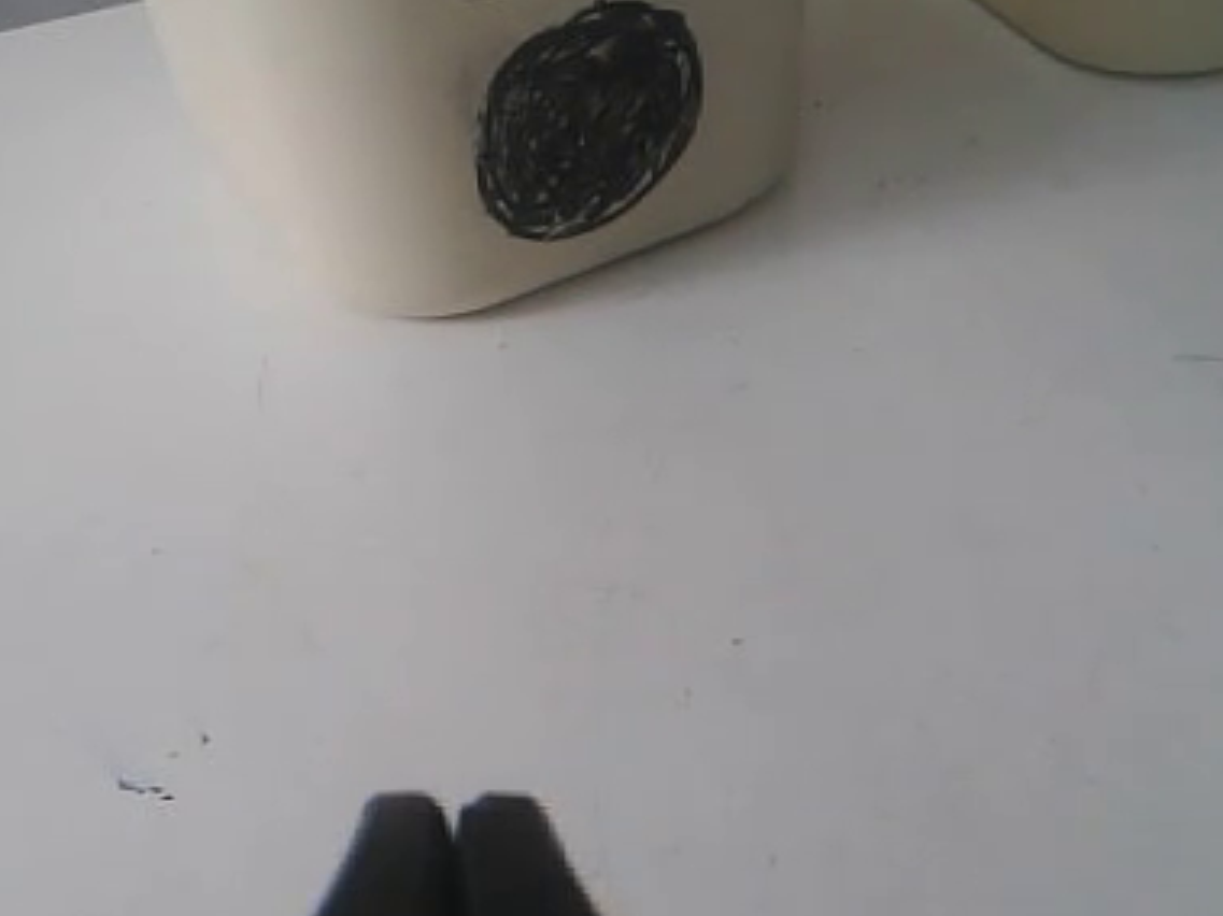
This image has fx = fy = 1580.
object width the black scribbled circle @ (588, 114): 7 cm.
estimated depth of the black scribbled circle @ (588, 114): 43 cm.
